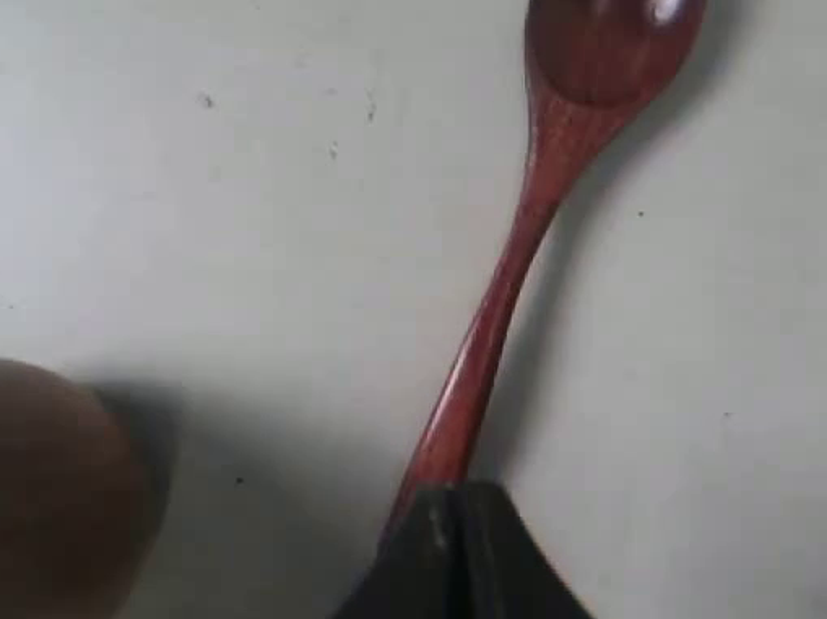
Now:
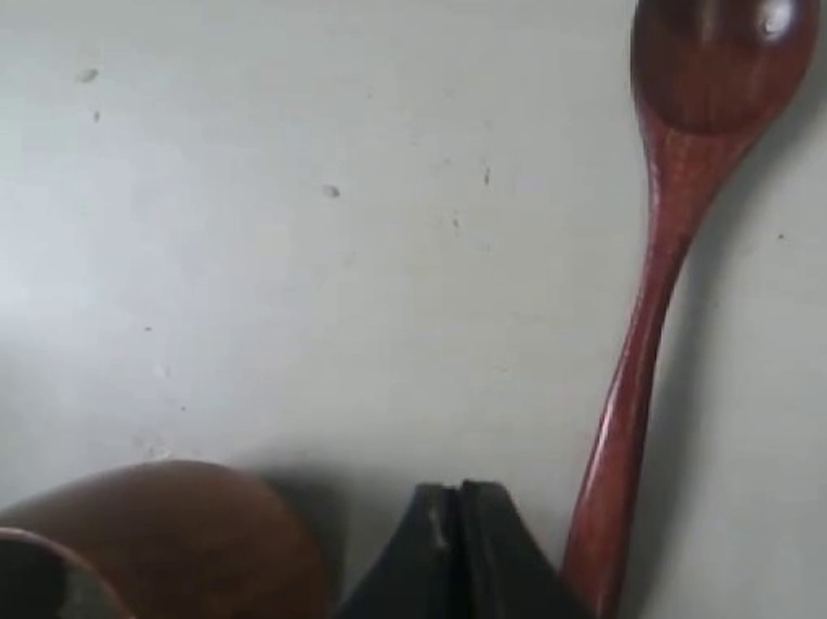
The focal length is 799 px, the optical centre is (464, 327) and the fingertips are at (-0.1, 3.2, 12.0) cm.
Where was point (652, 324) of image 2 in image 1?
[513, 280]
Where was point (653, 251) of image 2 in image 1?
[523, 209]
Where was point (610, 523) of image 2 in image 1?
[446, 465]
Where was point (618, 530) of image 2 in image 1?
[453, 472]
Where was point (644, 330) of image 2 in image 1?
[504, 285]
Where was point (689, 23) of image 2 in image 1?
out of view
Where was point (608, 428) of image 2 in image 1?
[458, 375]
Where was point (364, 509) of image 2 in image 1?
[199, 432]
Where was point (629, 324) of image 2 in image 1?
[491, 277]
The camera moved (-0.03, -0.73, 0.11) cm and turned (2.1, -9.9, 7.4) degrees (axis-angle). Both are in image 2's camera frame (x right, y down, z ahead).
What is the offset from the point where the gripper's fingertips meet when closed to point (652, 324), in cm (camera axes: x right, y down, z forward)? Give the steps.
Match in image 1: (513, 280)
Lens distortion: small
With the camera's turn undone = (513, 280) rotated by (-2.1, 9.9, -7.4) degrees = (649, 293)
Shift in y = 293 - 324 = -31 px
Pixels from centre = 293 - 327 = -34 px
Depth = (focal length · move down - pixels from centre · move ahead) / shift = (799 · (-0.73) - (-34) · 0.11) / (-31) = (-583.27 - (-3.74)) / (-31) = -579.53 / (-31) = 18.7 cm
Right of the camera = (x - centre x) · depth / focal length = (652 - 464) · 18.7 / 799 = 4.4 cm
Down from the camera = (y - centre y) · depth / focal length = (324 - 327) · 18.7 / 799 = -0.1 cm
From the fingertips = (right, down, depth) - fingertips = (4.4, -0.1, 18.7) - (-0.1, 3.2, 12.0) = (4.5, -3.3, 6.7) cm
Between the fingers? no
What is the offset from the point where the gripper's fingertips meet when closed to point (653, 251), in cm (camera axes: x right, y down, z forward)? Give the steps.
Match in image 1: (523, 209)
Lens distortion: small
With the camera's turn undone = (523, 209) rotated by (-2.1, 9.9, -7.4) degrees = (650, 220)
Shift in y = 220 - 251 = -31 px
Pixels from centre = 220 - 327 = -107 px
Depth = (focal length · move down - pixels from centre · move ahead) / shift = (799 · (-0.73) - (-107) · 0.11) / (-31) = (-583.27 - (-11.77)) / (-31) = -571.5 / (-31) = 18.4 cm
Right of the camera = (x - centre x) · depth / focal length = (653 - 464) · 18.4 / 799 = 4.4 cm
Down from the camera = (y - centre y) · depth / focal length = (251 - 327) · 18.4 / 799 = -1.8 cm
From the fingertips = (right, down, depth) - fingertips = (4.4, -1.8, 18.4) - (-0.1, 3.2, 12.0) = (4.5, -5.0, 6.4) cm
Between the fingers? no
